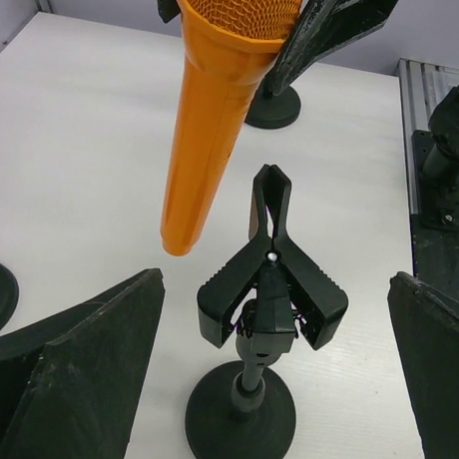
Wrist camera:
Question: quick one: in the image, would the black clip stand located at (252,440) go down or up to get to the microphone located at (235,31)?
Answer: up

Question: In the camera image, which side of the black clip stand located at (252,440) is the gripper on: left or right?
Answer: right

Question: Which side of the gripper jaws is the microphone located at (235,31) on in the image, right or left?
Answer: left

